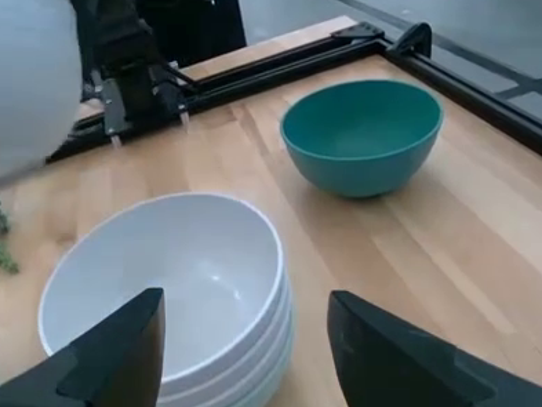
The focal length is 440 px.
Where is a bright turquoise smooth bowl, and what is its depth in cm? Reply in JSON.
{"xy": [359, 128], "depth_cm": 49.9}
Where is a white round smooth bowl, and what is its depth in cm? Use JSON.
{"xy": [191, 244], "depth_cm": 33.8}
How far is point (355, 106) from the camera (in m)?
0.494
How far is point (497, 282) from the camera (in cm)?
34.2
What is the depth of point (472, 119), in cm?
49.6
